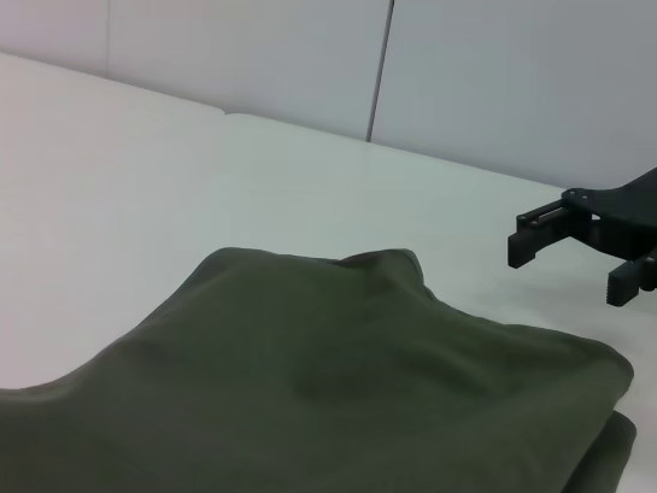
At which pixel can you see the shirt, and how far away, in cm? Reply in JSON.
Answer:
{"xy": [303, 414], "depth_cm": 34.5}

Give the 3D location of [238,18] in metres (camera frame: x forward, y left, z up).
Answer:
(0.874, 0.108, 0.272)

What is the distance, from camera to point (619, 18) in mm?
730

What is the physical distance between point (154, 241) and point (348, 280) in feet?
0.592

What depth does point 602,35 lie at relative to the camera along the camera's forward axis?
74.1cm

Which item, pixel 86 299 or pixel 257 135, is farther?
pixel 257 135

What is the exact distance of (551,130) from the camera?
791 mm

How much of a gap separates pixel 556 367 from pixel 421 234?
261 mm

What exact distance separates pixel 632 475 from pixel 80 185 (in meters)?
0.458

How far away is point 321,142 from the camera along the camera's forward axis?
83.8 cm

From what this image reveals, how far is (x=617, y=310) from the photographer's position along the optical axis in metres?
0.534

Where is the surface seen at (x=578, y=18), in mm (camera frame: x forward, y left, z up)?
(744, -250, 229)

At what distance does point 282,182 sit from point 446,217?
15.5 centimetres

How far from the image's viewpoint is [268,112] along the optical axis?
904mm

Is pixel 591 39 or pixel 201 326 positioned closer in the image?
pixel 201 326

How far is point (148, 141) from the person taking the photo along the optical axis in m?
0.745

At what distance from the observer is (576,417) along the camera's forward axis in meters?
0.339

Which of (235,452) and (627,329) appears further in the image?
(627,329)
